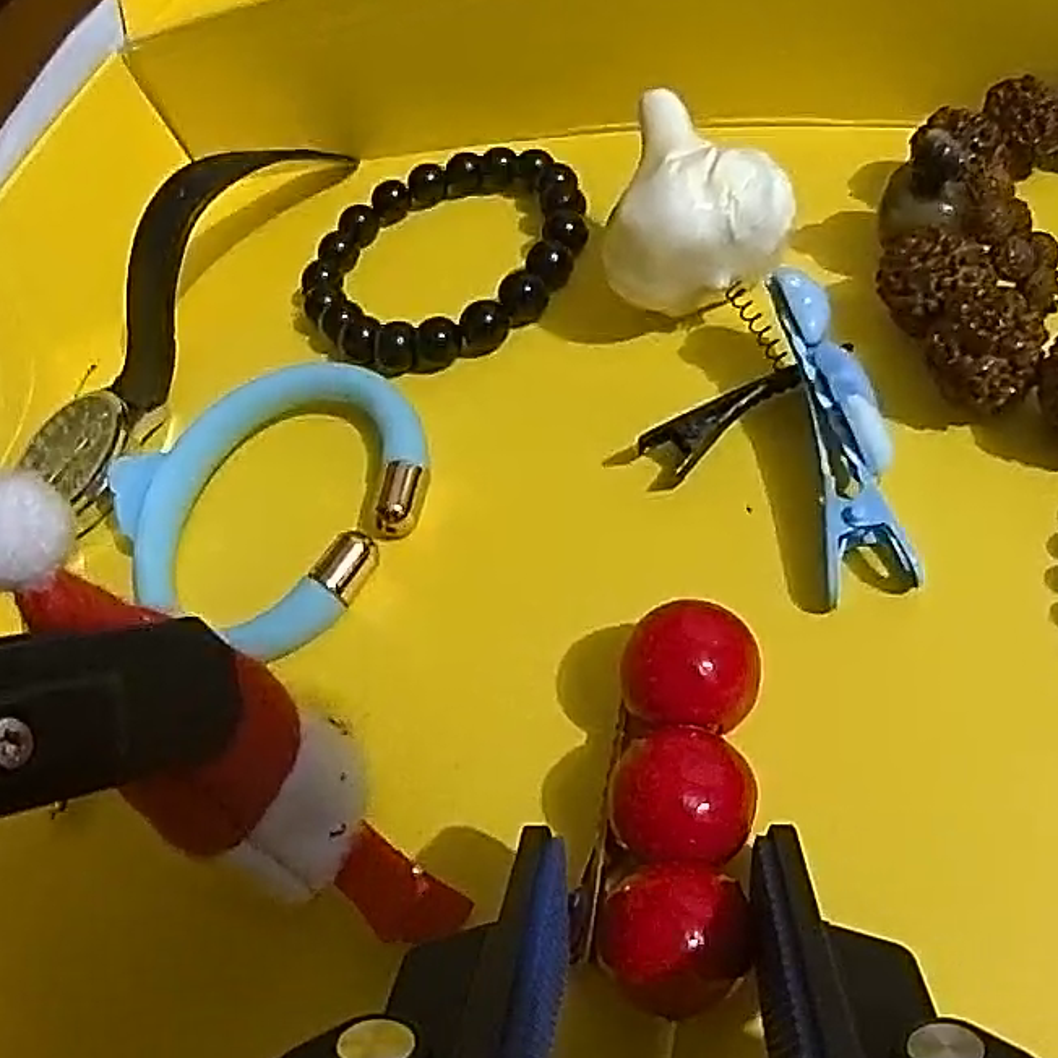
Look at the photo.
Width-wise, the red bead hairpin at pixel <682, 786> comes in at 2 centimeters.
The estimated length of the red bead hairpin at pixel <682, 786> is 5 centimeters.
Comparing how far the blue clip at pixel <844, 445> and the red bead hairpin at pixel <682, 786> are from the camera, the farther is the blue clip.
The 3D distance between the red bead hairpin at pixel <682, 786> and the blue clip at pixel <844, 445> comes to 6 centimeters.
